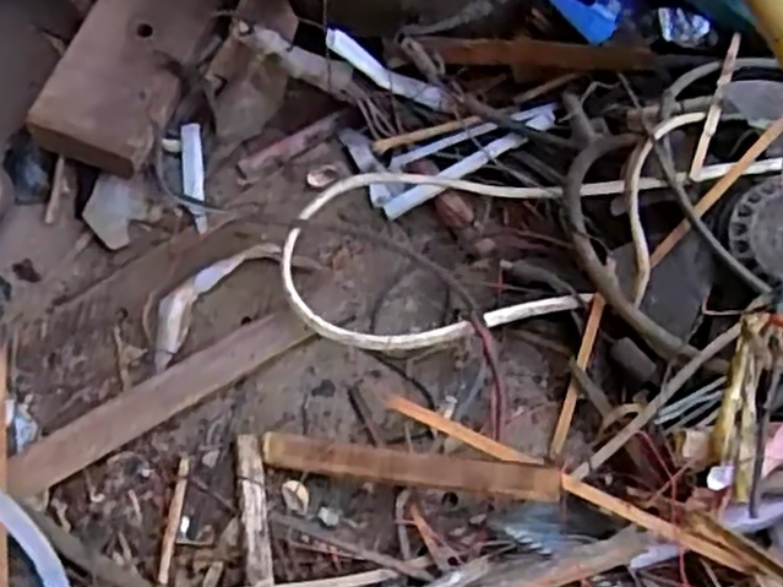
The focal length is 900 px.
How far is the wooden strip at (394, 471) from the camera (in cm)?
46.6
